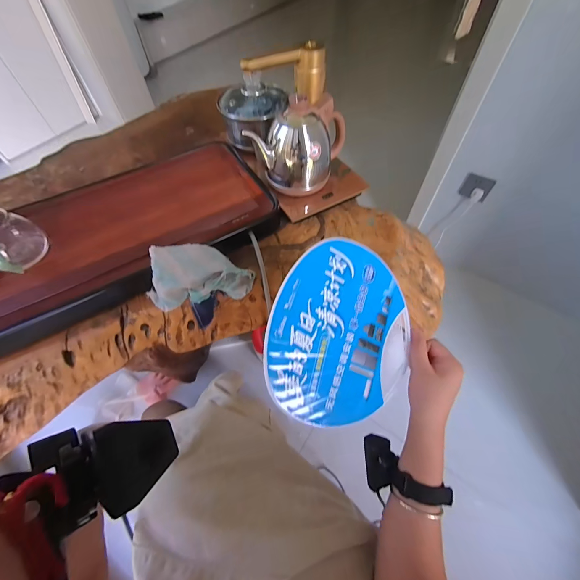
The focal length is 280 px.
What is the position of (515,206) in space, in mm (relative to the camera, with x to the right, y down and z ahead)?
(737, -272, 928)

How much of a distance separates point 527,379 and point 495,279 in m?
0.429

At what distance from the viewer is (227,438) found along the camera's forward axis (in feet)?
1.368

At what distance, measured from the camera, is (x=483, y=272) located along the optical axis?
1172 mm

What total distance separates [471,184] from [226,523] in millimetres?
1133

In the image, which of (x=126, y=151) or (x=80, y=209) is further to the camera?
(x=126, y=151)

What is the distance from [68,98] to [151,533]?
2.474 m

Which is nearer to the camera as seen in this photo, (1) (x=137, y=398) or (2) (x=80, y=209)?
(2) (x=80, y=209)

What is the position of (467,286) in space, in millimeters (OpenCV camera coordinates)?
(792, -16, 1265)

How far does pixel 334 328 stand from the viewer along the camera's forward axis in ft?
1.155

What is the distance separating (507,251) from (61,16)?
2565 mm

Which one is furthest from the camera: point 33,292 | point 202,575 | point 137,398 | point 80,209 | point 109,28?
point 109,28

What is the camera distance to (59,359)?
0.472 metres

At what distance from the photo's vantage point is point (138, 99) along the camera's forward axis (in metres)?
1.886

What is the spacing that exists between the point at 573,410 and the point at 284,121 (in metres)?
1.333

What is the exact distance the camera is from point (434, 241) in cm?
117.1

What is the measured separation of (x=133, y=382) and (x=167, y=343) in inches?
25.02

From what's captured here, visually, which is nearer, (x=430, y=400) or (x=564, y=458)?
(x=430, y=400)

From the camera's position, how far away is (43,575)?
0.303 ft

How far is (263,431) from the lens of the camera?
45.7 cm

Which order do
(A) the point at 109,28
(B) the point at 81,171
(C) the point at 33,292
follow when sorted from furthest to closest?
(A) the point at 109,28 → (B) the point at 81,171 → (C) the point at 33,292

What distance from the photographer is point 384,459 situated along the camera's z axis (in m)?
0.382

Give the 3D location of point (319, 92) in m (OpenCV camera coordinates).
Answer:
(0.060, -0.406, 0.583)
